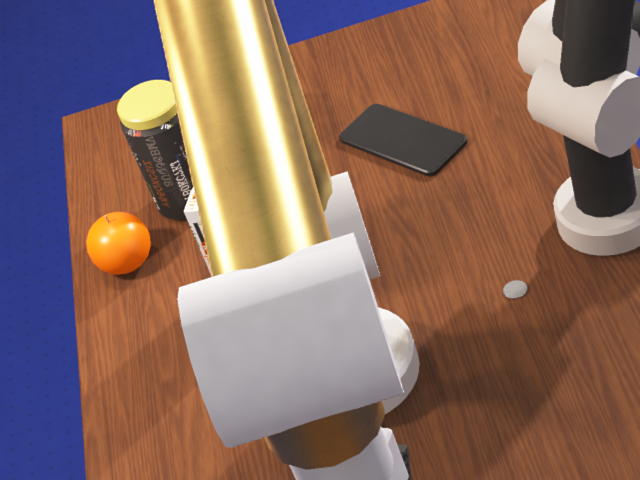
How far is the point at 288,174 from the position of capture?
88.9 cm

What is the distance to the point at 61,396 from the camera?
2487 mm

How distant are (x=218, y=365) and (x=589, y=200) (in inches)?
28.50

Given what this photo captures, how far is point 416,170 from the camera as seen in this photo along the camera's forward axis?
162.7 centimetres

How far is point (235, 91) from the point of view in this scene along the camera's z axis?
925 millimetres

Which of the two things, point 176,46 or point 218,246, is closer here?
point 218,246

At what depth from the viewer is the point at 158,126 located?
5.186 ft

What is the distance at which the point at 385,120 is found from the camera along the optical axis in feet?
5.564

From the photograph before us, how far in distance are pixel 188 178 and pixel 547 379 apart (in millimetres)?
477

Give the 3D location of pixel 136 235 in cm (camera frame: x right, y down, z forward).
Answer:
(-19.7, -0.5, 159.8)

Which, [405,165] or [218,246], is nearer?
[218,246]

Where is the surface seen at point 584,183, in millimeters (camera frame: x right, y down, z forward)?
(255, -55, 1437)

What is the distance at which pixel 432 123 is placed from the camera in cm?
167.1

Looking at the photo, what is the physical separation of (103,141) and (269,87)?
91.2 centimetres

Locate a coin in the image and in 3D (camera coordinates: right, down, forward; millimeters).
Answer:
[515, 289], at (193, 49, 1466)

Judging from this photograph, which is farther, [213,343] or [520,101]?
[520,101]

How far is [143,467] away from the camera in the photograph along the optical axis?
4.675 ft

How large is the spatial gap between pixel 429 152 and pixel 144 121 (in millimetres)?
314
